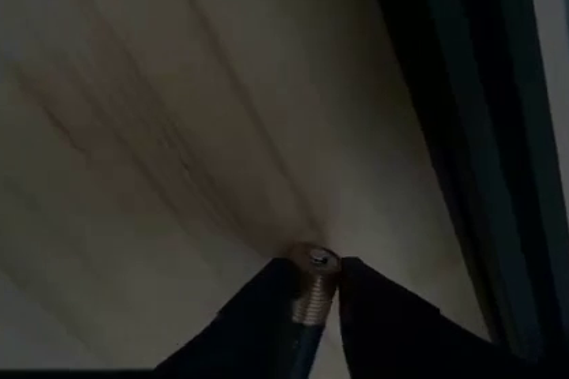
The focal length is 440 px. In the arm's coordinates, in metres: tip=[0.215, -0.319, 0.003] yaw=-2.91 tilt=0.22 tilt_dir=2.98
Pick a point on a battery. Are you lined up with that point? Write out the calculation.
Battery: at (306, 280)
Where the gripper would land: (303, 261)
Gap right in the image ≈ 0.000 m
Gap up in the image ≈ -0.004 m
Image right, in the arm's axes = (cos(yaw), sin(yaw)) = (cos(-2.91), sin(-2.91)) = (-0.973, -0.230)
Image up, in the arm's axes = (-sin(yaw), cos(yaw)) = (0.230, -0.973)
Move = gap right × image right + gap up × image up = 0.000 × (-0.973, -0.230) + (-0.004) × (0.230, -0.973) = (-0.001, 0.004) m
Goal = tip + move = (0.215, -0.319) + (-0.001, 0.004) = (0.214, -0.315) m
Length of the move = √((-0.001)² + 0.004²) = 0.004 m
Lined up (within 0.02 m)? 0.004 < 0.02, so yes
